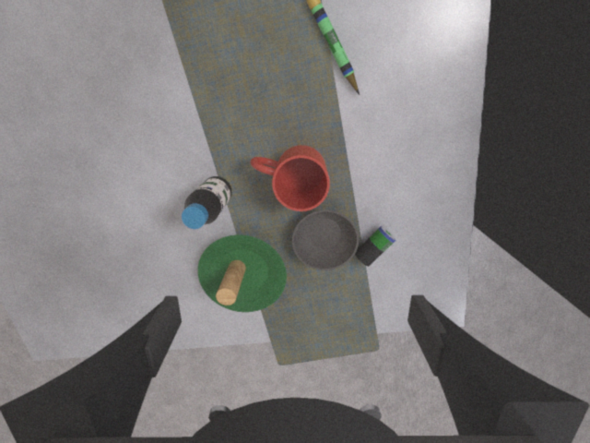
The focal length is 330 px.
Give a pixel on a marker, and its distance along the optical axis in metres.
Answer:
(333, 41), 0.424 metres

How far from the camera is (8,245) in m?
0.566

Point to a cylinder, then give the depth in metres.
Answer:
(230, 282), 0.495 metres

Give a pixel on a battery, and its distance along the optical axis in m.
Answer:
[374, 246], 0.513 m

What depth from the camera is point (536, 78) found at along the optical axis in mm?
673

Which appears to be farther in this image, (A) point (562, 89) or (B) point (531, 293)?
(B) point (531, 293)

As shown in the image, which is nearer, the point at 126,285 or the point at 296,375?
the point at 126,285

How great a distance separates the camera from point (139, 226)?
546mm

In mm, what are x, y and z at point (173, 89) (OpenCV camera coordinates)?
(-173, -187, 465)

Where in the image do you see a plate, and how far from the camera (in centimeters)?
[257, 272], 56.8 centimeters

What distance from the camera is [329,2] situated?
421 millimetres

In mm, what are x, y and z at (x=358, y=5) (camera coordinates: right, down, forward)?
(81, -279, 421)

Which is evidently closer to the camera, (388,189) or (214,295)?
(388,189)

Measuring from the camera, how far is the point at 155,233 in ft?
1.803

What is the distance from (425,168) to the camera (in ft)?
1.631

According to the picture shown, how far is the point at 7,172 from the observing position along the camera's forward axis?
0.517 meters

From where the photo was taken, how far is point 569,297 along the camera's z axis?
0.645 metres

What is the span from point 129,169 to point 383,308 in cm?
49.0

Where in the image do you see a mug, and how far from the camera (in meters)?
[297,177], 0.503 meters

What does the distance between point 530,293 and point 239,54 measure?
139.8 centimetres

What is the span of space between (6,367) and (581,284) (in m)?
2.132

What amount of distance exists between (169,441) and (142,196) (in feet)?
1.643

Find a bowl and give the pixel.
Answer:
[325, 240]
